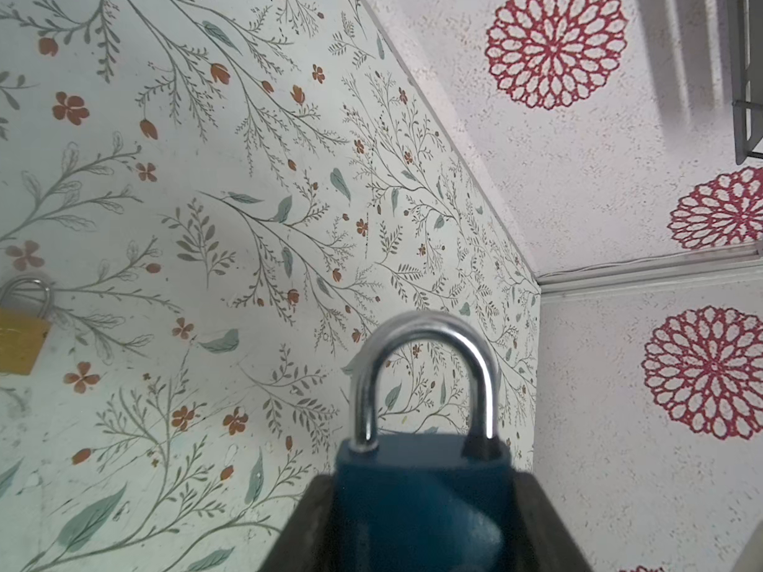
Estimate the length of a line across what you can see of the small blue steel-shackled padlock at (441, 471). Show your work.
Actual span: about 3.7 cm
Opposite edges: (335, 473), (511, 471)
Span in the image = sqrt((511 - 335)^2 + (473 - 471)^2) = 176 px
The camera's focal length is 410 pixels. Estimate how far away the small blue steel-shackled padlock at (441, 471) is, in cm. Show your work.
Distance = focal length * actual span / span in the image = 410 * 3.7 / 176 = 8.6 cm
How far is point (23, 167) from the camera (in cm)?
20.9
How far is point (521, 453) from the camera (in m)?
0.65
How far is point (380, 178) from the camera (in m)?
0.46
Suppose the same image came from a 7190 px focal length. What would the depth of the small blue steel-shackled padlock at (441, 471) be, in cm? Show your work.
Distance = focal length * actual span / span in the image = 7190 * 3.7 / 176 = 151.2 cm
